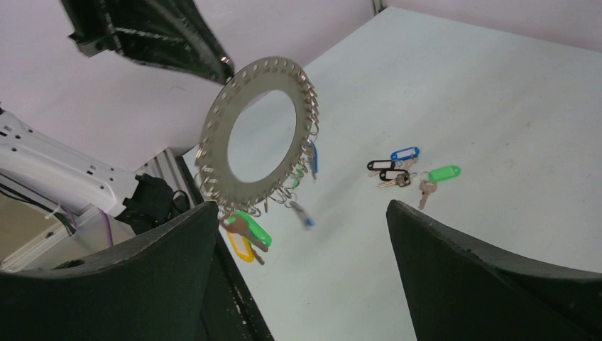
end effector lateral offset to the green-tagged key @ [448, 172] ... right 22.7 cm
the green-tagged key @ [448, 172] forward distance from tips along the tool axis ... 22.0 cm
